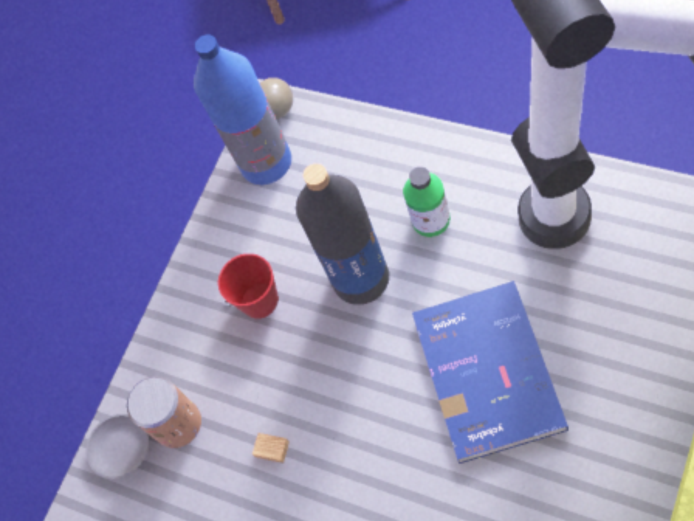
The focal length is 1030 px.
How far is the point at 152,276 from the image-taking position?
2.724 metres

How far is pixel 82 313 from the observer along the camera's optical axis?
2.717 m

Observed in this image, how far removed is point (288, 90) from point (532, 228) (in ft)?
1.511

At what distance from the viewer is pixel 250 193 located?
165.4cm

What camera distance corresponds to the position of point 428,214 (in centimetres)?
149.4

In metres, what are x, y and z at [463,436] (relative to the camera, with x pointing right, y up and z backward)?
(0.157, -0.236, -1.393)

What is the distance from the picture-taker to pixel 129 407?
1.412 m

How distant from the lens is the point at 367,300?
152.1 centimetres

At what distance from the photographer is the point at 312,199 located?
1300 mm

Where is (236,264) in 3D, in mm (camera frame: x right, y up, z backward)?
(-164, -6, -1525)

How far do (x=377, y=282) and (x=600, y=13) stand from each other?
1.826ft

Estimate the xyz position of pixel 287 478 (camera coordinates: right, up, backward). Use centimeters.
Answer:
(-8.3, -30.3, -144.0)

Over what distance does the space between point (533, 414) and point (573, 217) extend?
0.295 m

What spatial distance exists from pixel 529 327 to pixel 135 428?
58.6cm

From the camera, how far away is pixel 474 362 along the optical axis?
1.435 metres

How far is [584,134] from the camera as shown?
8.712 ft
